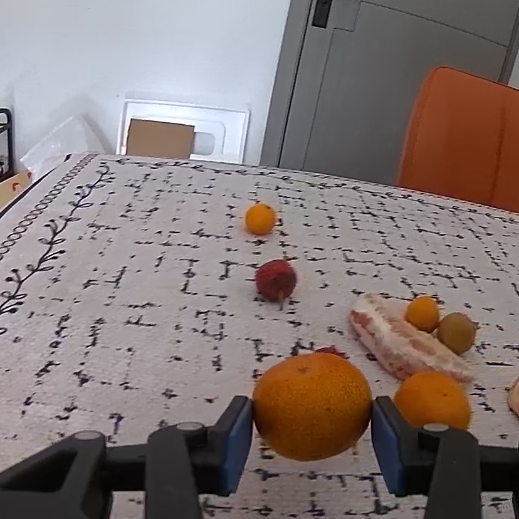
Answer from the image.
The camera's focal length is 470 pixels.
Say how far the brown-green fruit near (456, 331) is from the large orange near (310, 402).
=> Around 16.5 centimetres.
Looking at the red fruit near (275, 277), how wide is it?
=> Around 2.5 centimetres.
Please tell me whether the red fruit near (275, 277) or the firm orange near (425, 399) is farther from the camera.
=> The red fruit.
